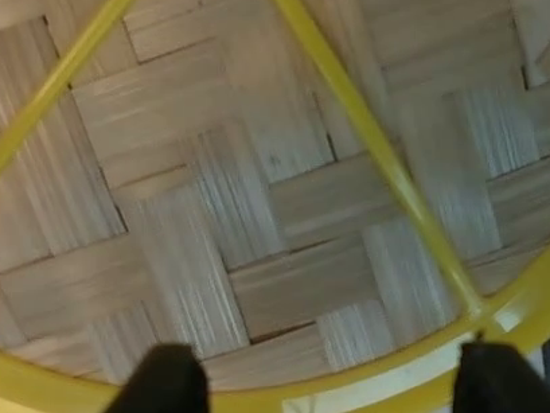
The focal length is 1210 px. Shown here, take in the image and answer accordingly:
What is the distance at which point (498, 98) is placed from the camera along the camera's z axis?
0.231m

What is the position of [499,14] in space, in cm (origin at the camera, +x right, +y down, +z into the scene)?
(4.3, -3.7, 22.9)

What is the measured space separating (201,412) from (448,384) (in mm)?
137

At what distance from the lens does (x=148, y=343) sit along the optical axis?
22.9 centimetres

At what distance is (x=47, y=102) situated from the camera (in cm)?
22.2

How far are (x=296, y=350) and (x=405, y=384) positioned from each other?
22 mm

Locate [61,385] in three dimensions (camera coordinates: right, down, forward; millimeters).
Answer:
(-40, 33, 230)

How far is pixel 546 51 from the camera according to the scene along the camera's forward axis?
0.763 feet

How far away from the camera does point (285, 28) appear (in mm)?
221

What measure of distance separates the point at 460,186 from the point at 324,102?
0.102 feet

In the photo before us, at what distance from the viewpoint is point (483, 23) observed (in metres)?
0.228

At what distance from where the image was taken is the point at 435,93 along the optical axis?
0.228 m

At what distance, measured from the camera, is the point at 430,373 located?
0.766 feet

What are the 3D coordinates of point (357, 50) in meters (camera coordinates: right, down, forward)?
(0.015, -0.029, 0.223)

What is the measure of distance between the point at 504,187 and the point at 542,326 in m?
0.028

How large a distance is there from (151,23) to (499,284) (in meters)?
0.083

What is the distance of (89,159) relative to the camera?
0.223m

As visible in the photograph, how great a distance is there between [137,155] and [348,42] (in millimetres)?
44
